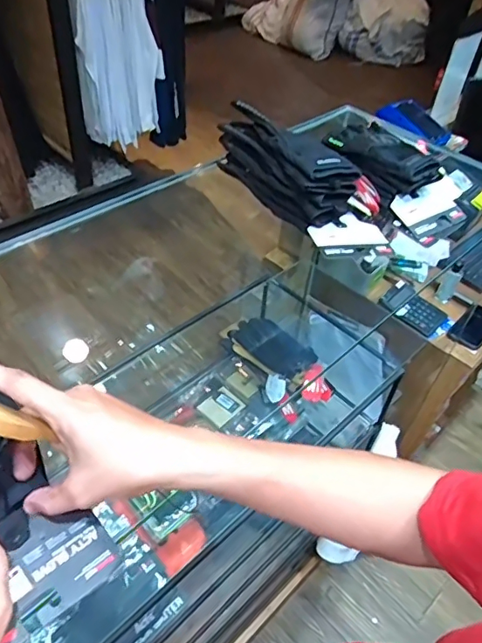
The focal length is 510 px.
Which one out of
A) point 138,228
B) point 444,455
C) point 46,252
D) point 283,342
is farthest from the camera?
point 138,228

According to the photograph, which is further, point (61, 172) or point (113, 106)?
point (61, 172)

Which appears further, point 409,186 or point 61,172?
point 61,172

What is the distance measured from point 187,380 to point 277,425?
230 mm

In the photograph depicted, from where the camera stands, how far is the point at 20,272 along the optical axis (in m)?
2.230

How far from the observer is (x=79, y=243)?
2285 millimetres

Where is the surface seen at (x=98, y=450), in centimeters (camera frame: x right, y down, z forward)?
(-10.1, 9.2, 36.4)

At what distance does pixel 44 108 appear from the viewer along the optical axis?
2.361 meters

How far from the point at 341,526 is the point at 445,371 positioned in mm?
828

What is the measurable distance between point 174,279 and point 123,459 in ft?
6.493

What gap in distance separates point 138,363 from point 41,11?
1.668 meters

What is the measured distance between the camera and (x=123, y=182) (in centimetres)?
261.3

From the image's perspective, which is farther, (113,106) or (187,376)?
(113,106)

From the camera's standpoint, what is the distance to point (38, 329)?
2374mm

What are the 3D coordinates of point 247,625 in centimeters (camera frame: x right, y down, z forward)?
(1.7, 79.5, 133.6)

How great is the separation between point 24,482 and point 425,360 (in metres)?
1.105

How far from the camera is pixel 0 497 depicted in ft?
1.284

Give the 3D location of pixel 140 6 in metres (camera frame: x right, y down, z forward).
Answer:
(-0.414, -1.293, 2.102)

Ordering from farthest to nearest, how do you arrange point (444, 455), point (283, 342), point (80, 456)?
point (444, 455) > point (283, 342) > point (80, 456)

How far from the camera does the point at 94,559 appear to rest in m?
0.385

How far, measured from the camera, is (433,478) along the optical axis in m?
0.434

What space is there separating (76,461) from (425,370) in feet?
3.700

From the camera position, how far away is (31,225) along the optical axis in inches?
92.88
